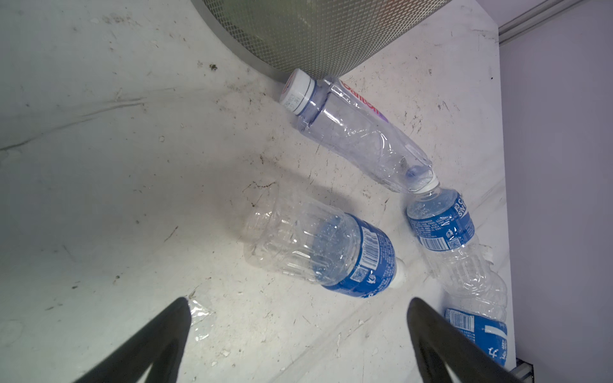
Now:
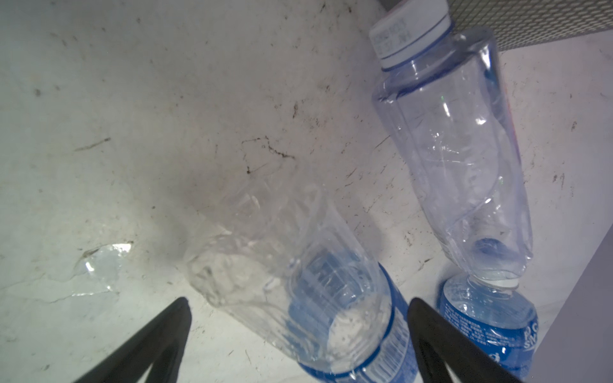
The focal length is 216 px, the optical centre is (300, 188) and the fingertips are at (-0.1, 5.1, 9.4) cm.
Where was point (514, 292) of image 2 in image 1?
[440, 188]
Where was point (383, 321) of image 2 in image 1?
[358, 235]
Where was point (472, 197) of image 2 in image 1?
[375, 150]
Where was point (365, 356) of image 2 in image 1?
[356, 255]
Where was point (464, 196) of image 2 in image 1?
[372, 152]
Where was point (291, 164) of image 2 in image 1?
[274, 188]
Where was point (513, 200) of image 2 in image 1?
[396, 140]
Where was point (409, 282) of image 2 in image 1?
[383, 221]
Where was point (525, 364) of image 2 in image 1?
[467, 226]
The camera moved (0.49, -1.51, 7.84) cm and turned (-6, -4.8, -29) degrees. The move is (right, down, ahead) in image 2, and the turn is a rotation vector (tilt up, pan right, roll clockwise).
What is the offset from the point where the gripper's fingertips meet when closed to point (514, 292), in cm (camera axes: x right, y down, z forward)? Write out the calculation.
Match in image 1: (440, 188)
Lens distortion: small
Without the rotation = (440, 188) rotated by (6, 4.8, 29) degrees = (452, 241)
Disparity in x = 452 - 514 = -62 px
Pixels from centre = 452 - 300 = 152 px
Depth = (focal length × move right - pixels from centre × move ahead) / disparity = (216 × 0.49 - 152 × 7.84) / (-62) = (105.84 - 1191.68) / (-62) = -1085.84 / (-62) = 17.5 cm
Right of the camera ≈ 17.4 cm
Down from the camera ≈ 7.9 cm
Offset = (right, down, depth) - fingertips = (17.4, 7.9, 17.5) - (-0.1, 5.1, 9.4) = (17.5, 2.8, 8.1) cm
Between the fingers? no
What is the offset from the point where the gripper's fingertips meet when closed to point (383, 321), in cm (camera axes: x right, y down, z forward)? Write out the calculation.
Match in image 1: (358, 235)
Lens distortion: small
Without the rotation = (358, 235) rotated by (6, 4.8, 29) degrees = (351, 240)
Disparity in y = 240 - 321 = -81 px
Pixels from centre = 240 - 188 = 52 px
Depth = (focal length × move down - pixels from centre × move ahead) / disparity = (216 × (-1.51) - 52 × 7.84) / (-81) = (-326.16 - 407.68) / (-81) = -733.84 / (-81) = 9.1 cm
Right of the camera ≈ 3.5 cm
Down from the camera ≈ 5.3 cm
Offset = (right, down, depth) - fingertips = (3.5, 5.3, 9.1) - (-0.1, 5.1, 9.4) = (3.6, 0.2, -0.3) cm
Between the fingers? maybe
